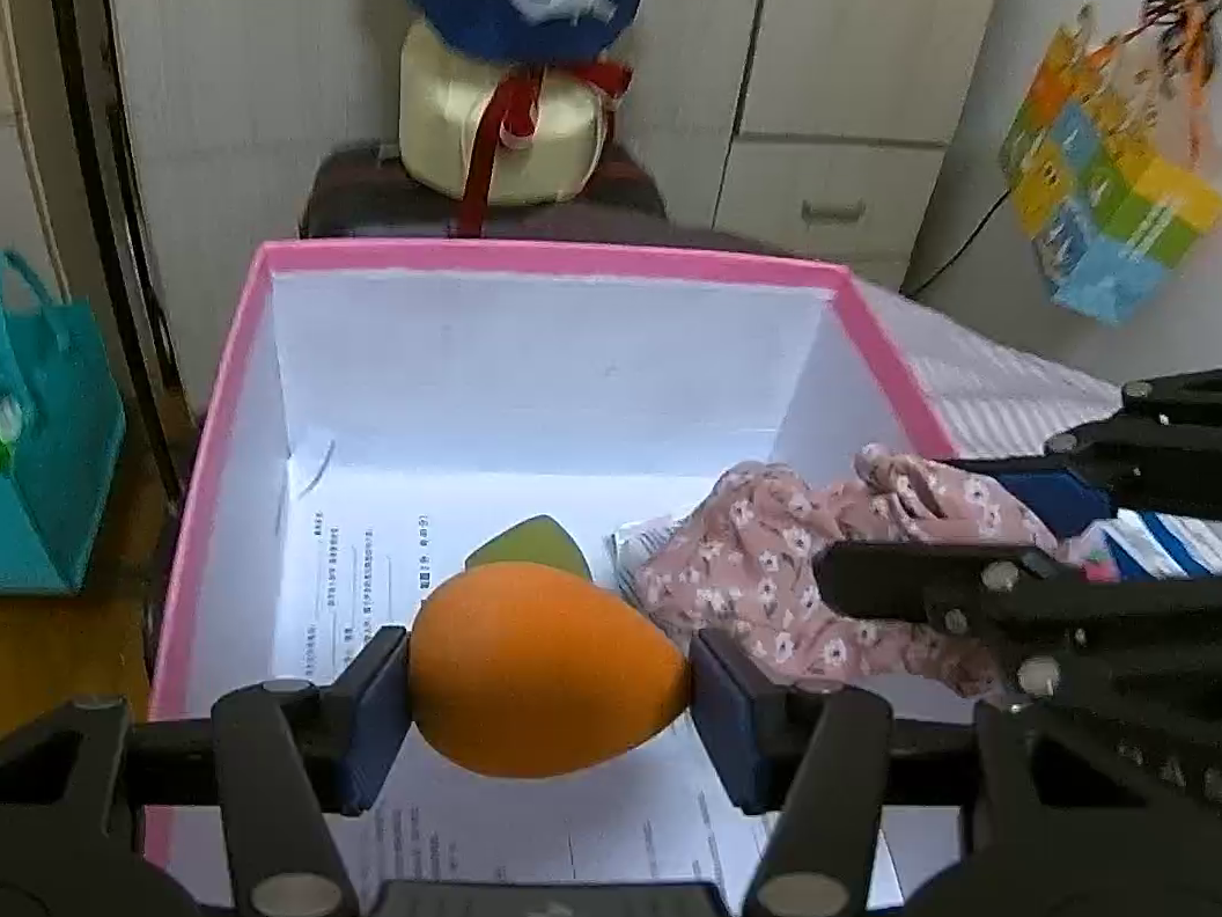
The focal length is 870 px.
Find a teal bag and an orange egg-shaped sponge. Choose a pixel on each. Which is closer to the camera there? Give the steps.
Teal bag: at (16, 527), depth ≈ 74.3 cm
Orange egg-shaped sponge: at (537, 673), depth ≈ 13.4 cm
Depths: 13.4 < 74.3
Closer to the camera: orange egg-shaped sponge
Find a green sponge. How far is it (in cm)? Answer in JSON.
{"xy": [537, 532], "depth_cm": 28.9}
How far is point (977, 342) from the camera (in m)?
0.54
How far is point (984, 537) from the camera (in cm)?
15.8
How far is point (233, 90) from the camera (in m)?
0.83
